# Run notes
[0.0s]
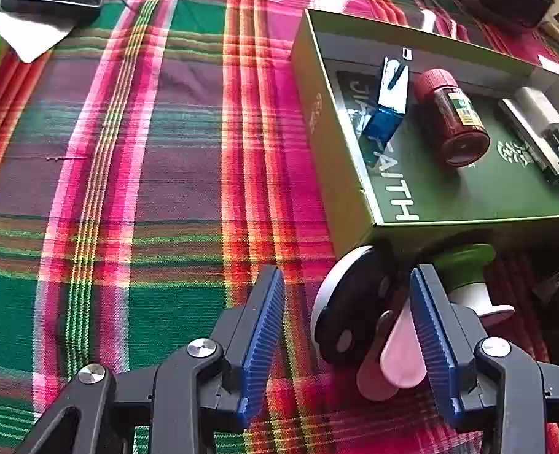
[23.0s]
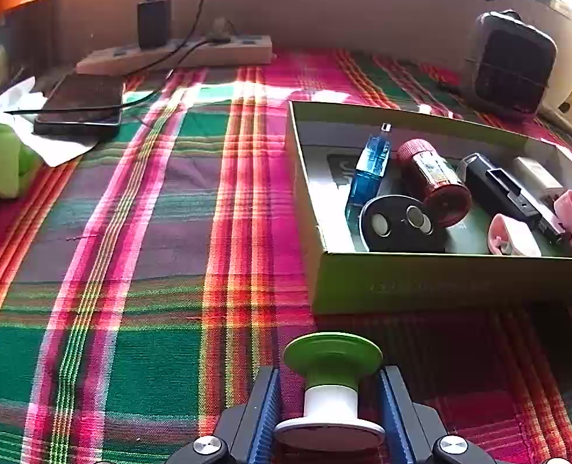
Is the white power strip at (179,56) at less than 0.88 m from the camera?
Yep.
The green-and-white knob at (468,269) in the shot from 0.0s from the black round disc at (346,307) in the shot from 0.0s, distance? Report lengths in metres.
0.058
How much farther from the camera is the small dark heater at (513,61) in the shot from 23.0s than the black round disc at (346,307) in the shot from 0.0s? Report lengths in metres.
0.220
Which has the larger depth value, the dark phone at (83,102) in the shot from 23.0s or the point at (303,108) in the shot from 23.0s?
dark phone at (83,102) in the shot from 23.0s
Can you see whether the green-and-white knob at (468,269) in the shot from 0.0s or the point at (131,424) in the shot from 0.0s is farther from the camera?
green-and-white knob at (468,269) in the shot from 0.0s
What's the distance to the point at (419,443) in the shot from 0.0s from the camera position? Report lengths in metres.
0.122
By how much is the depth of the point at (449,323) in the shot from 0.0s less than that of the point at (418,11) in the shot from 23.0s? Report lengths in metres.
0.384
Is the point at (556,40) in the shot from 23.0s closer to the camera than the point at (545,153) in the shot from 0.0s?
Nope.
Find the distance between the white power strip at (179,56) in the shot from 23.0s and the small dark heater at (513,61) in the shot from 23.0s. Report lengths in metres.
0.404
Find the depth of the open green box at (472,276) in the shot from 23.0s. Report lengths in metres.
0.135
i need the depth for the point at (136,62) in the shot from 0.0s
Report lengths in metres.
0.190
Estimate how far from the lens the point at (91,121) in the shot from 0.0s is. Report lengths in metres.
0.167
